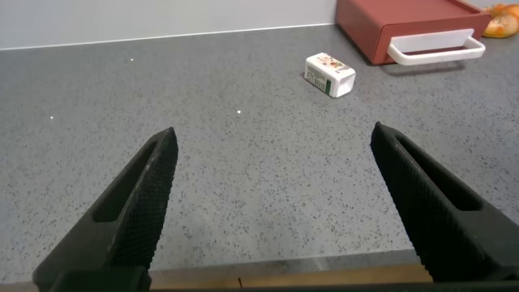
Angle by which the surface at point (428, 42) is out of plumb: 0°
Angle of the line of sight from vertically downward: 45°
